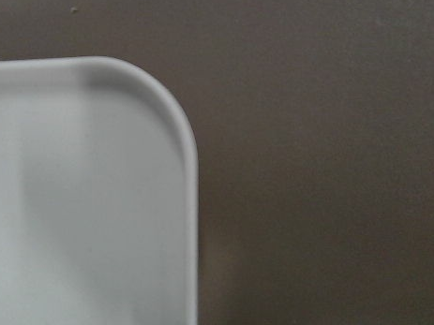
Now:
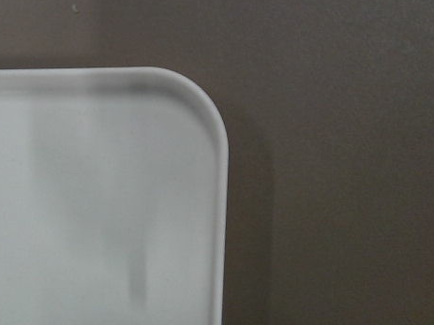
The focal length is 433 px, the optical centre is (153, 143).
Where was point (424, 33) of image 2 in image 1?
[396, 10]
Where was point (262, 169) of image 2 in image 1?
[252, 141]
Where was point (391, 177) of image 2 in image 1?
[368, 144]
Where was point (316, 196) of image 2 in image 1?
[301, 164]
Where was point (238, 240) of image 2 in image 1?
[231, 207]
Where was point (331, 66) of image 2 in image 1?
[312, 45]
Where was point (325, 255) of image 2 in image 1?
[311, 217]
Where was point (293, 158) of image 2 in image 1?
[280, 131]
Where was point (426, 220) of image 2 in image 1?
[402, 182]
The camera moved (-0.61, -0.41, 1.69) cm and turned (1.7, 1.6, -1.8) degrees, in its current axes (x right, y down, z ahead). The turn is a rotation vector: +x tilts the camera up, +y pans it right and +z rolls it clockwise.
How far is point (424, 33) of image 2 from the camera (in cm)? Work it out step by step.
Same point in image 1: (396, 10)
Lens distortion: small
Corrected for the turn = (396, 10) rotated by (-1.7, -1.6, 1.8) degrees = (382, 33)
Disparity in x = 382 − 424 = -42 px
Pixels from centre = 382 − 153 = 229 px
Depth = (focal length × move right − pixels from centre × move ahead) / disparity = (433 × (-0.61) − 229 × 1.69) / (-42) = (-264.13 − 387.01) / (-42) = -651.14 / (-42) = 15.5 cm
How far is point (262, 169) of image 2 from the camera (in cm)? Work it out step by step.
Same point in image 1: (252, 141)
Lens distortion: small
Corrected for the turn = (252, 141) rotated by (-1.7, -1.6, 1.8) degrees = (239, 157)
Disparity in x = 239 − 262 = -23 px
Pixels from centre = 239 − 153 = 86 px
Depth = (focal length × move right − pixels from centre × move ahead) / disparity = (433 × (-0.61) − 86 × 1.69) / (-23) = (-264.13 − 145.34) / (-23) = -409.47 / (-23) = 17.8 cm
